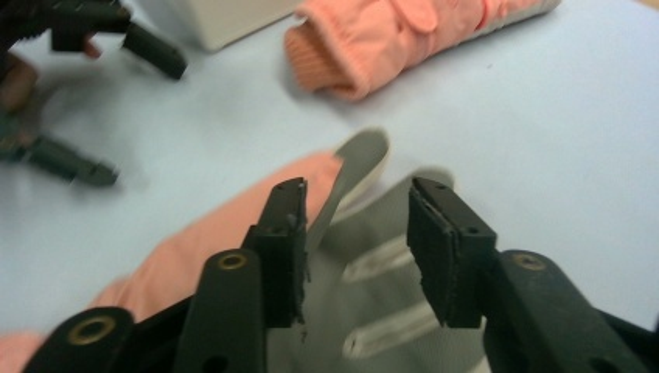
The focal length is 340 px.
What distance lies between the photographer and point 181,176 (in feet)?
0.669

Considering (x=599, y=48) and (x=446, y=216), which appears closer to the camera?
(x=446, y=216)

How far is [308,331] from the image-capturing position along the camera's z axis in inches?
5.86

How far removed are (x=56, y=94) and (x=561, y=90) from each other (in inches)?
13.71

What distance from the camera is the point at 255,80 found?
23.9 cm

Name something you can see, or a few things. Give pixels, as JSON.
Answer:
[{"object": "grey palm", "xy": [373, 233]}]

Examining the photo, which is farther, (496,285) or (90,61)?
(90,61)

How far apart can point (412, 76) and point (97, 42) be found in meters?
0.245

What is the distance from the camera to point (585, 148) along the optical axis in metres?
0.197

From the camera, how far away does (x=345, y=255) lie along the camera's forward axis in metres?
0.164

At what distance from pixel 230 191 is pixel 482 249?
0.154 m

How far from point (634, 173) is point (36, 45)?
42.4 cm

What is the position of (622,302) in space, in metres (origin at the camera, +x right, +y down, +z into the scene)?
(0.138, 0.055, 0.158)

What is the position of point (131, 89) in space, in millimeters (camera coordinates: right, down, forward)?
(-142, -69, 241)

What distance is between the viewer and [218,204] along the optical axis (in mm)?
193

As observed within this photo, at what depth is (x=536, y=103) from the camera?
0.703 ft

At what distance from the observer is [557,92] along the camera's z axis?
0.218 meters
